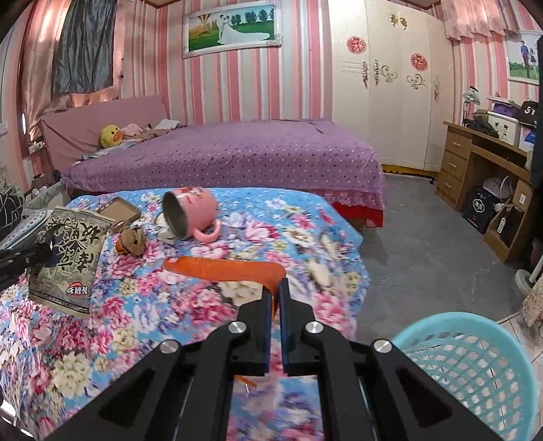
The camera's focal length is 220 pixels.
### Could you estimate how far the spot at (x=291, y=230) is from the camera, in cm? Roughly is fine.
approximately 33 centimeters

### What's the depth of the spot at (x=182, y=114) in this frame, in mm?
approximately 2678 millimeters

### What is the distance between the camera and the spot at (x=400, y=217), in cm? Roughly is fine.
approximately 134 centimeters

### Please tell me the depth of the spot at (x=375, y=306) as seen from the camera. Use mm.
approximately 758 millimeters

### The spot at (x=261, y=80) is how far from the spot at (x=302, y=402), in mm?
approximately 2982 millimeters

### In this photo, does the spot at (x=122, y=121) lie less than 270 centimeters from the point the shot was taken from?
yes

